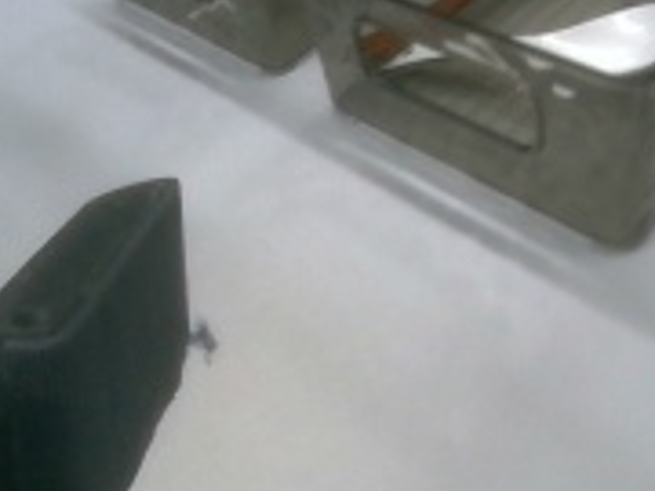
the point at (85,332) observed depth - 6.9 centimetres.
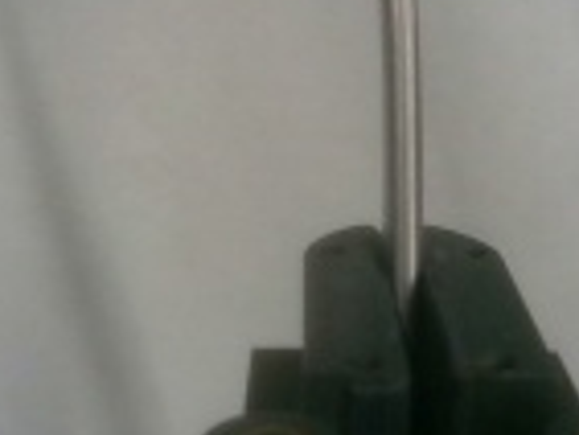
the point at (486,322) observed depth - 8.1 centimetres.
